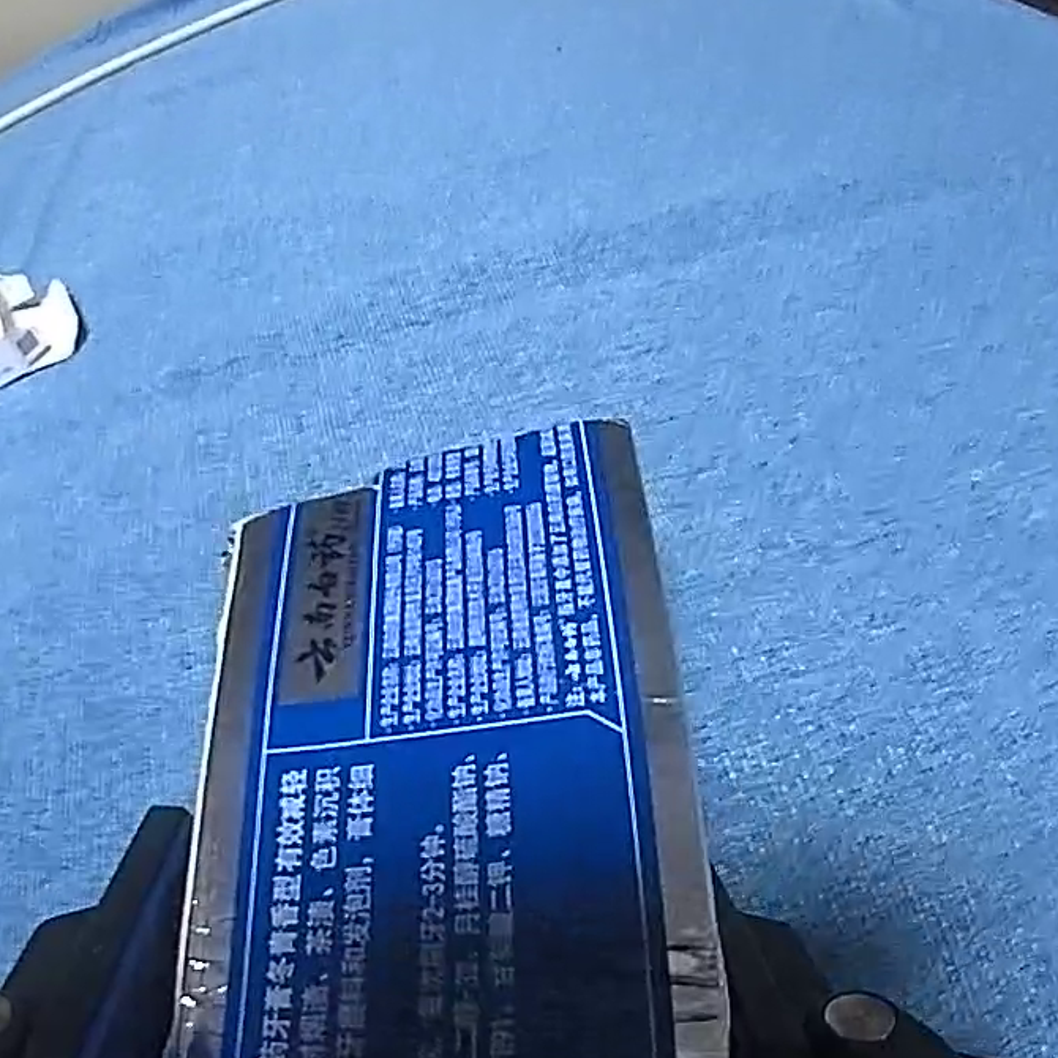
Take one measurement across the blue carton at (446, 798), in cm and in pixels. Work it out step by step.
True span ≈ 5.6 cm
Edges: (198, 798), (695, 798)
Span in pixels = 695 − 198 = 497 px
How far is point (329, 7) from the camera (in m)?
0.502
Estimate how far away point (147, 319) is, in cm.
27.8
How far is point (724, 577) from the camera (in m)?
0.160
